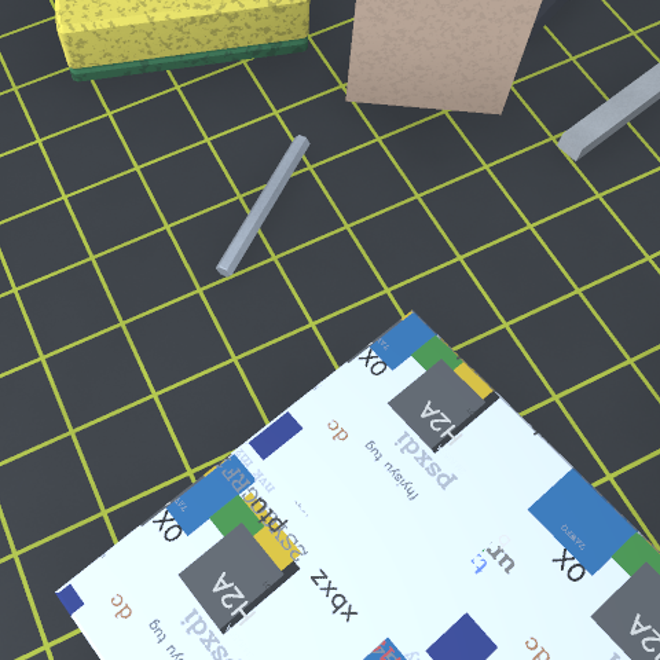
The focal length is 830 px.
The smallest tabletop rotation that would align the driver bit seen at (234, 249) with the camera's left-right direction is 65°.
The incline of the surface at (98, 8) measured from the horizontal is 0°.
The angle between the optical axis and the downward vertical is 26°.
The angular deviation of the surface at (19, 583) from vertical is 90°.
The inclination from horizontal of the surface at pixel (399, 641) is 0°.
